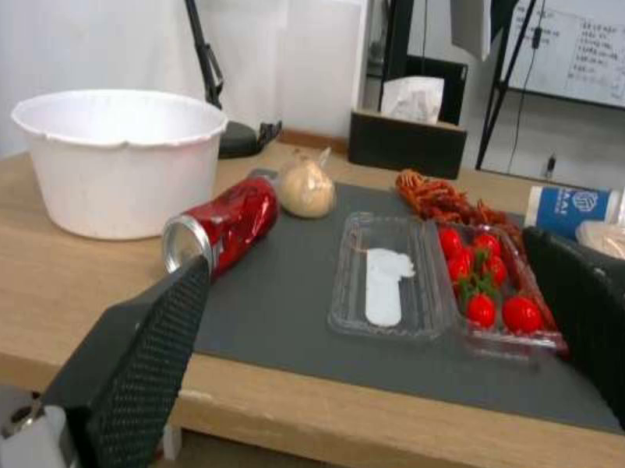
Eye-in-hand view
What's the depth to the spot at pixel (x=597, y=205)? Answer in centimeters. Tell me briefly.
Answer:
The distance between the lens and the spot at pixel (x=597, y=205) is 46.1 centimeters.
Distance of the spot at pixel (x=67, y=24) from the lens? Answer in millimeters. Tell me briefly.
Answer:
The z-distance from the camera to the spot at pixel (x=67, y=24) is 906 millimeters.
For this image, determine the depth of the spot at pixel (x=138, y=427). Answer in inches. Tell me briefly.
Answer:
From the viewpoint of this photo, the spot at pixel (x=138, y=427) is 3.2 inches away.
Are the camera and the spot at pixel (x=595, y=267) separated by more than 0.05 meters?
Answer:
Yes.
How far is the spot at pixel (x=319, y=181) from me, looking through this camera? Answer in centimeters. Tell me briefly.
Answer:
The depth of the spot at pixel (x=319, y=181) is 51.8 centimeters.
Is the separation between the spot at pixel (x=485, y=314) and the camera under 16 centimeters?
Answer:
No.
